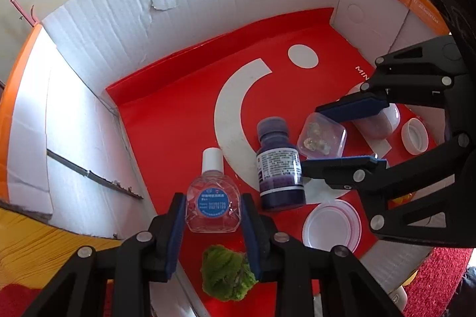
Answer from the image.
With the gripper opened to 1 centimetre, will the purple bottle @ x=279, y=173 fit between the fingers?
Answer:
No
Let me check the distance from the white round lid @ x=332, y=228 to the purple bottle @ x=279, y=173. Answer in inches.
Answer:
2.5 inches
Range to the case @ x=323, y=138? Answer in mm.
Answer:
141 millimetres
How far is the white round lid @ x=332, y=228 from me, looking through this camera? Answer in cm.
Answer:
12.3 centimetres
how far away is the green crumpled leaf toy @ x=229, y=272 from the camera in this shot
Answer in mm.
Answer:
99 millimetres
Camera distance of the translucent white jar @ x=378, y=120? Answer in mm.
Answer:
126 millimetres
